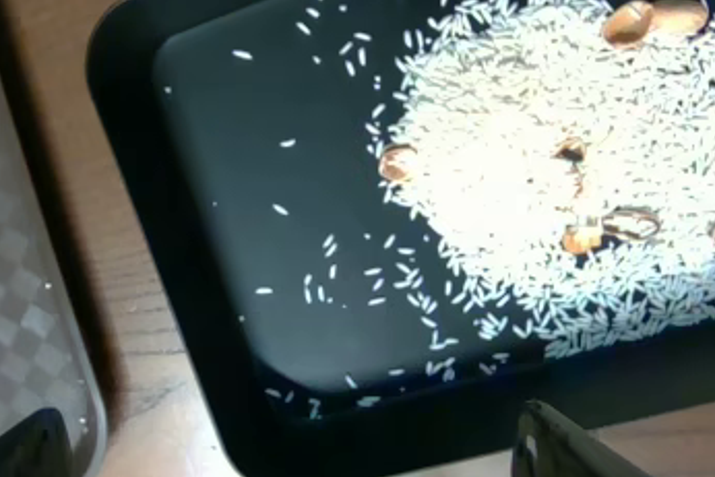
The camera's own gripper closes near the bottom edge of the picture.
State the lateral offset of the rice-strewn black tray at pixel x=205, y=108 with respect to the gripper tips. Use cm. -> 3.0 cm to the left.
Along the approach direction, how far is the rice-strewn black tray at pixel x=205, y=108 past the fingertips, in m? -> 0.184 m in the pointing direction.
